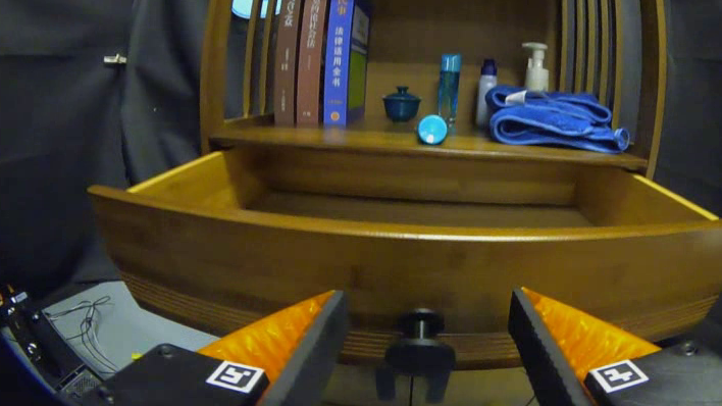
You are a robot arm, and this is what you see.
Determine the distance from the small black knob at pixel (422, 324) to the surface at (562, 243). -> About 9.2 centimetres apart.
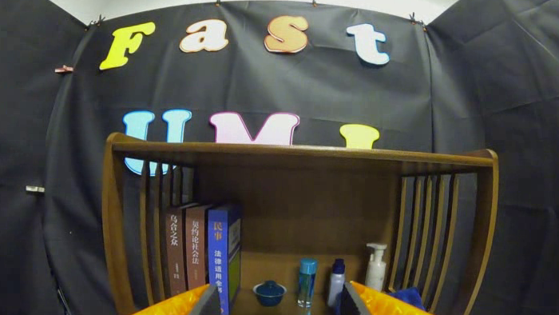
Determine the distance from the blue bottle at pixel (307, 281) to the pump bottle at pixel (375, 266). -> About 15.9 centimetres apart.
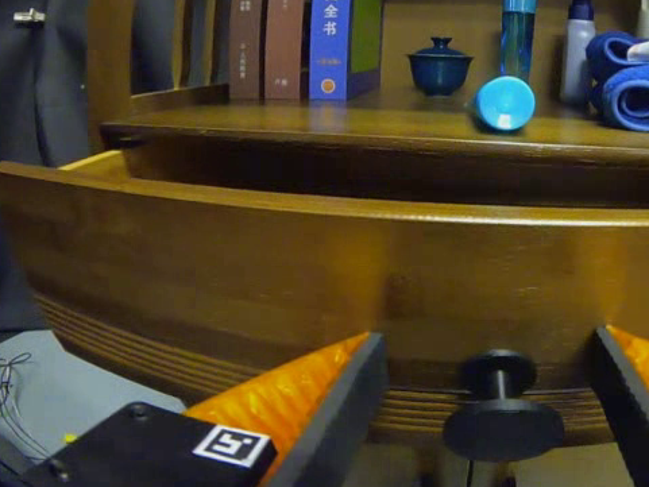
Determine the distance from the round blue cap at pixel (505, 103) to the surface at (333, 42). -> About 22.3 centimetres apart.
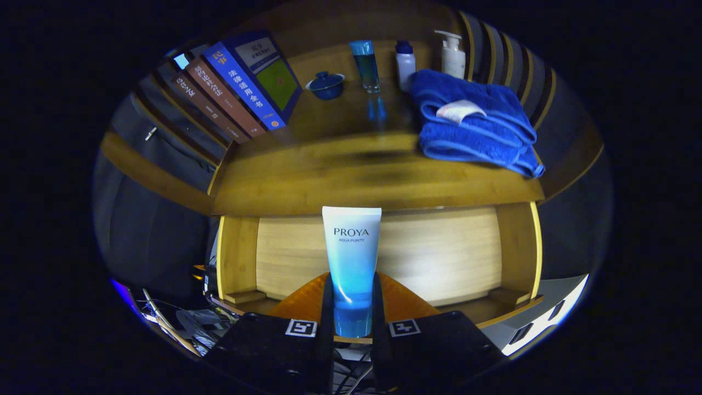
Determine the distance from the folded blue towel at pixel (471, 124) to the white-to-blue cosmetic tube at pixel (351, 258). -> About 18.5 centimetres apart.
